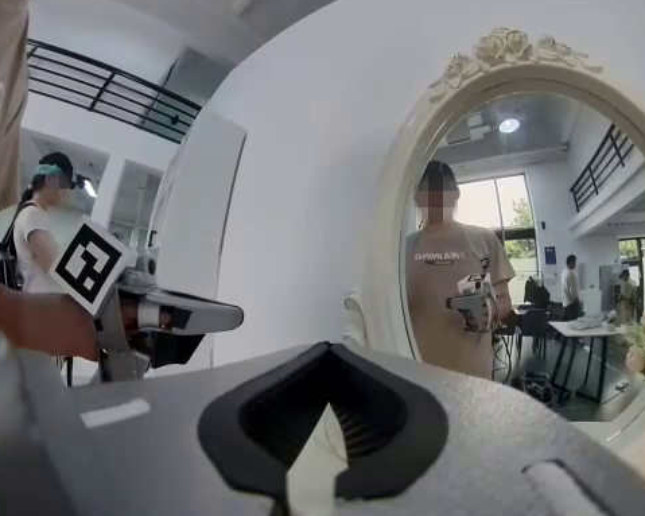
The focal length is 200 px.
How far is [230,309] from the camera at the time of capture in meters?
0.207

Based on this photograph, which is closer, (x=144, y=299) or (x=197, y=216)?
(x=144, y=299)

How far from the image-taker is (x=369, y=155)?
1.234 feet

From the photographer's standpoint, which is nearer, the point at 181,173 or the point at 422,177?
the point at 422,177

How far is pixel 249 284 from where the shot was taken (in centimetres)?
63.0

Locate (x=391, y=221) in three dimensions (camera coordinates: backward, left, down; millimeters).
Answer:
(-291, -103, -54)

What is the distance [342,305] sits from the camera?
38.1cm

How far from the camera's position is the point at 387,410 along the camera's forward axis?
0.205 ft

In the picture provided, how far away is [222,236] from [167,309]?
756 millimetres

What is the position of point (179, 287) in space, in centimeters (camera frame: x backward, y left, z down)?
(-71.4, 56.2, 12.1)

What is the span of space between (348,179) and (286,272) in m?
0.271

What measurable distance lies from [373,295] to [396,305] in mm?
36

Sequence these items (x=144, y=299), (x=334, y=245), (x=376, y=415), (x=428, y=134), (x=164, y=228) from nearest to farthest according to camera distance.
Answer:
(x=376, y=415) → (x=144, y=299) → (x=428, y=134) → (x=334, y=245) → (x=164, y=228)

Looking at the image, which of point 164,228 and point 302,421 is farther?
point 164,228

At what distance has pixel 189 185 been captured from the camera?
29.01 inches

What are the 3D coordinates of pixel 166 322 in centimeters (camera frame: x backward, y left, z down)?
(-16.3, 14.7, 6.2)

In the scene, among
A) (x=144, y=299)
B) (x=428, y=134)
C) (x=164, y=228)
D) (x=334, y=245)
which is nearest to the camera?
(x=144, y=299)

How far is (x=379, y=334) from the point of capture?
278 millimetres

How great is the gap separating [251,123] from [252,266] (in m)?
0.781

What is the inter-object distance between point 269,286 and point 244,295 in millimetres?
150

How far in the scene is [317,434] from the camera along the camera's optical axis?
333mm

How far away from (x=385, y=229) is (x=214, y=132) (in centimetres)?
94.7

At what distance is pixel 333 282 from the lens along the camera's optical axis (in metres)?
0.404
